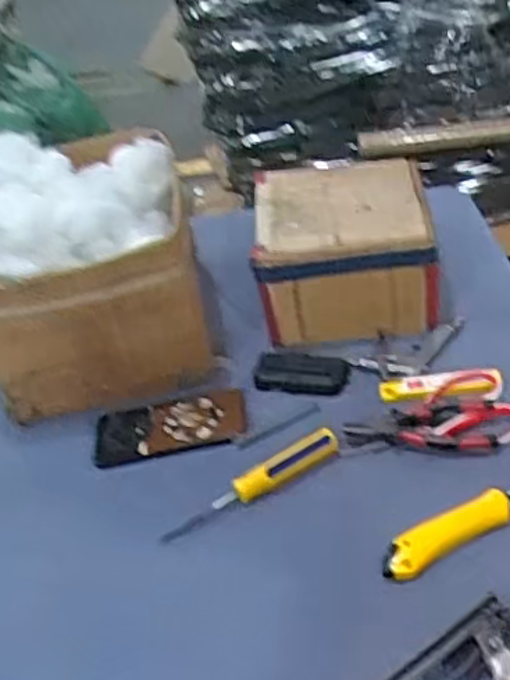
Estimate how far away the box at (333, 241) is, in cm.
100.1
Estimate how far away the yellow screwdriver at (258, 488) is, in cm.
78.3
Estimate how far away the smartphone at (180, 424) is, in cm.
86.5
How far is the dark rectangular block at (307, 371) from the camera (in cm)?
90.4
